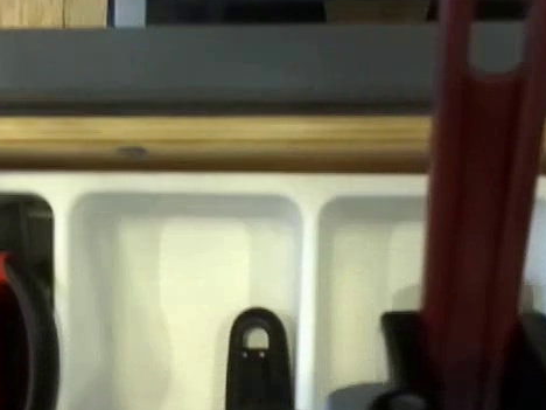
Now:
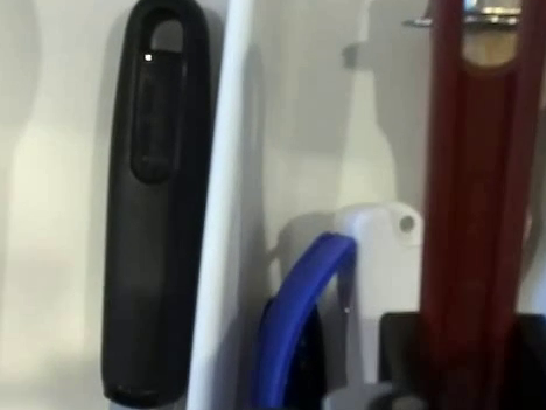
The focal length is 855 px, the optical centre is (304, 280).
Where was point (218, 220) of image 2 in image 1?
out of view
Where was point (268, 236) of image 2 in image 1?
out of view
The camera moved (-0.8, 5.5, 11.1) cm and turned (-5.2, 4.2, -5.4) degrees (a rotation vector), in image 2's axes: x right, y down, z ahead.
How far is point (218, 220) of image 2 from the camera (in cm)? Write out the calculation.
Match in image 1: out of view, so can't triangulate
Depth by eye: about 20.7 cm
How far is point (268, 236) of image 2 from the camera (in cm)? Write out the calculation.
Match in image 1: out of view, so can't triangulate
Depth by eye: about 24.1 cm
